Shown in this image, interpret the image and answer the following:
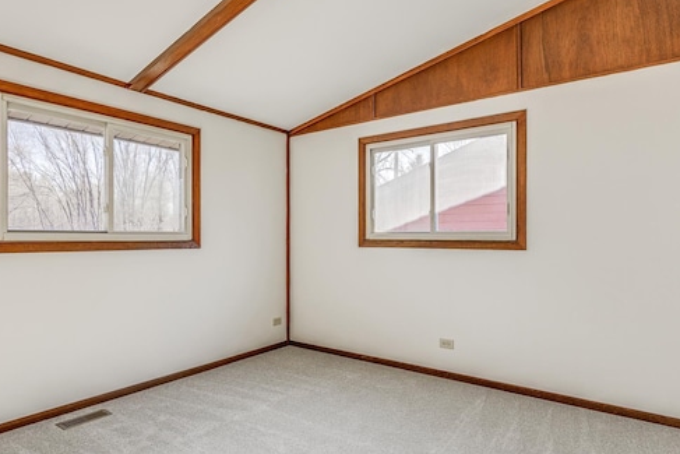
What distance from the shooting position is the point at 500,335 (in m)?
3.51

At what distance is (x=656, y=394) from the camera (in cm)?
286

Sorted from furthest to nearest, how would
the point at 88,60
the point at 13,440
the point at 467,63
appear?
the point at 467,63
the point at 88,60
the point at 13,440

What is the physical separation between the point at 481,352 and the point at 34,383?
3.30m

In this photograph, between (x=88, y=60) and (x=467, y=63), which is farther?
(x=467, y=63)

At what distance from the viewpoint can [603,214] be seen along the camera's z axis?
3072 millimetres

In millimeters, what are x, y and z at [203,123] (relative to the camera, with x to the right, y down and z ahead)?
(-1265, -953, 4078)

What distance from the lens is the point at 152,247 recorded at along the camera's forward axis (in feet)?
11.9

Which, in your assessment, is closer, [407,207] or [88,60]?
[88,60]

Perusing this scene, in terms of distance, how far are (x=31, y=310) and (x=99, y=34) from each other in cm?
186

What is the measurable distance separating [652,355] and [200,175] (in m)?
3.77

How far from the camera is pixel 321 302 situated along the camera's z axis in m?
4.70

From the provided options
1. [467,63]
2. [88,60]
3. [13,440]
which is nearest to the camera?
[13,440]

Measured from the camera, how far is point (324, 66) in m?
3.71

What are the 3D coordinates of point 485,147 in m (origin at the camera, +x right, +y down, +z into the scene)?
(1.22, -0.66, 3.70)

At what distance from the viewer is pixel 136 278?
3528mm

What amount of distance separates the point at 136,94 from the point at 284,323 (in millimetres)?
2763

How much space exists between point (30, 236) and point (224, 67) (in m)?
1.83

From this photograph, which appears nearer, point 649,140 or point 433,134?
point 649,140

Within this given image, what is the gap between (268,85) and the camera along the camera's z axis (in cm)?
387

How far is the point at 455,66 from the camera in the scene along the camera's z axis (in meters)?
3.76

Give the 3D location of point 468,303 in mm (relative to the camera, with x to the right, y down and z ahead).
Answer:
(1082, 648, 3679)

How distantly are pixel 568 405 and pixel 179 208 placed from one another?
11.6 feet
